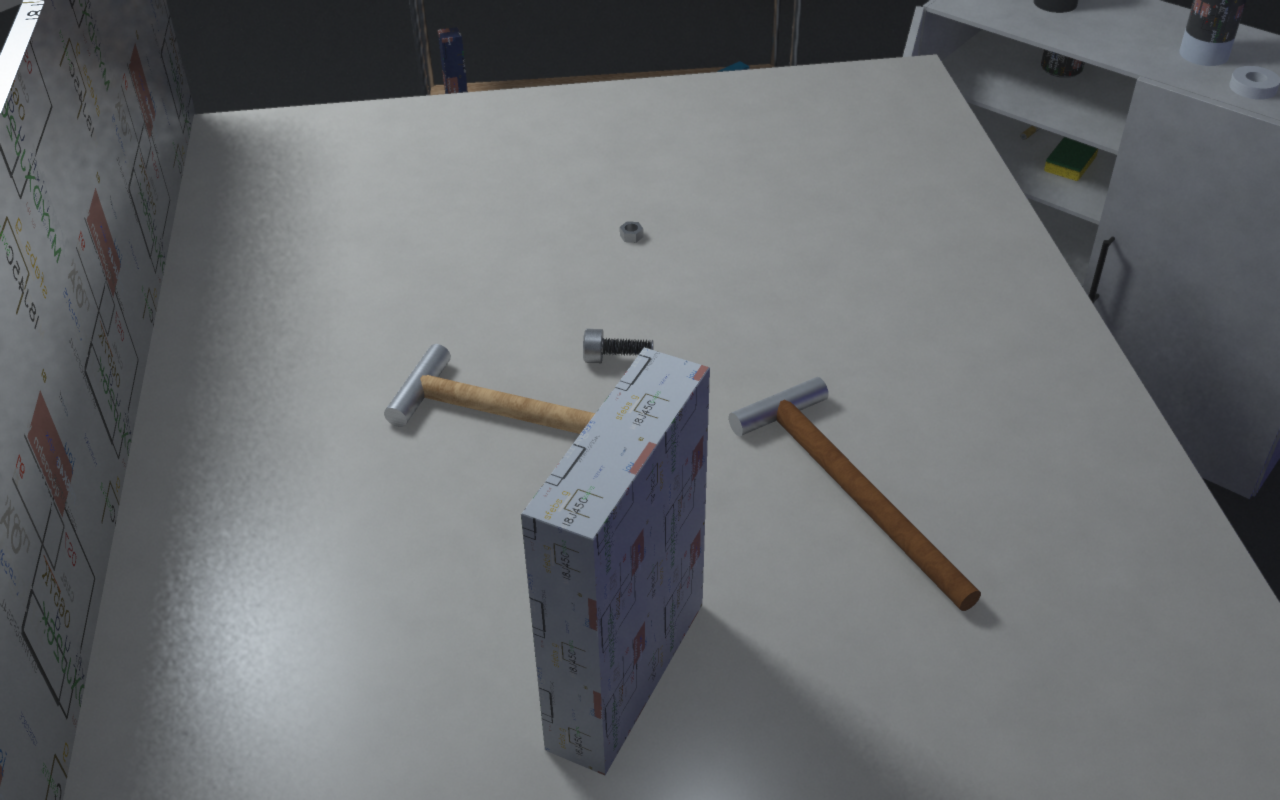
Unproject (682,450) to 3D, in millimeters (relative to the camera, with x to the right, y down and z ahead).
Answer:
(33, 39, 1067)

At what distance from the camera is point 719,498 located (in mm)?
1368

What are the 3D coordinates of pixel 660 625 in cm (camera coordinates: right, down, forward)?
(1.7, 19.1, 115.6)

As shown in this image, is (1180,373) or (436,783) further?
(1180,373)

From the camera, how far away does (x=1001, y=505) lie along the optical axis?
135.7 centimetres

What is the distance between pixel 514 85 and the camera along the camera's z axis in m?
2.920

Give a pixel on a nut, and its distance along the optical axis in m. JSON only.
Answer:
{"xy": [631, 232], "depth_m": 1.684}

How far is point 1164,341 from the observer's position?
2370mm

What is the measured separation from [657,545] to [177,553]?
0.522 m

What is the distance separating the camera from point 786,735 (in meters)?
1.162

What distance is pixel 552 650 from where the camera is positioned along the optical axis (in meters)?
1.049

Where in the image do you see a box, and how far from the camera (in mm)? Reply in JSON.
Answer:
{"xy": [618, 556], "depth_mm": 998}

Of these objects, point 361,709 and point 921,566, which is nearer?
point 361,709

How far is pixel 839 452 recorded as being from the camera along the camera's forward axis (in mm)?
1380

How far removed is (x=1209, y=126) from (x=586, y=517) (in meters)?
1.557

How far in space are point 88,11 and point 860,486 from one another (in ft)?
3.108

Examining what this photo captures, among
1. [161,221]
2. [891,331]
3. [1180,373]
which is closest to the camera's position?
[891,331]

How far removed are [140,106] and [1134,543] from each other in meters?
1.218

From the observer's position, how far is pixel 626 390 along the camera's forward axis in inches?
41.34
